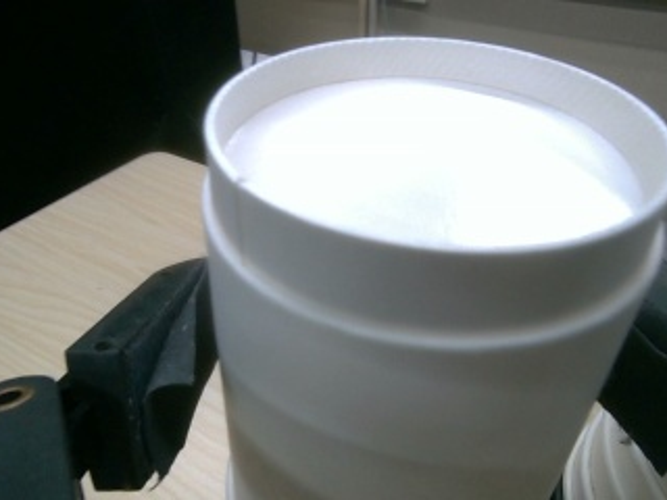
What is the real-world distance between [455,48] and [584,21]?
144.1cm

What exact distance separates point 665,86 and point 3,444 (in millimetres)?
1566

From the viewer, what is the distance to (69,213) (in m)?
0.486

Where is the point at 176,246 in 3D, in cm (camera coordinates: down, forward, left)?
(-0.3, 44.3, 15.1)

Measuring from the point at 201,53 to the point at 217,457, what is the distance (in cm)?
130.6

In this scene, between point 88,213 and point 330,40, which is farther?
point 330,40

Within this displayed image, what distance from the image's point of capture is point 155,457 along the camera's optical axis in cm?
7.0

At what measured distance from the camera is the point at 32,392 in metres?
0.063

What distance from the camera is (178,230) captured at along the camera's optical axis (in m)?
0.464

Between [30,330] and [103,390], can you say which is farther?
[30,330]

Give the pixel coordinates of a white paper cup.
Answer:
[430,209]

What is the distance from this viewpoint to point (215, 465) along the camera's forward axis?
0.282 meters

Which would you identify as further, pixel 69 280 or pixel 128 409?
pixel 69 280

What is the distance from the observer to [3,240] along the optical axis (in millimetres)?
453

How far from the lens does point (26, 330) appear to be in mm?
367

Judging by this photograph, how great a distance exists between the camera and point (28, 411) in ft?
0.195

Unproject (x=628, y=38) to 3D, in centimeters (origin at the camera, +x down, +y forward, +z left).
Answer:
(-57.2, 118.6, -79.7)

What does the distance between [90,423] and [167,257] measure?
0.387 meters
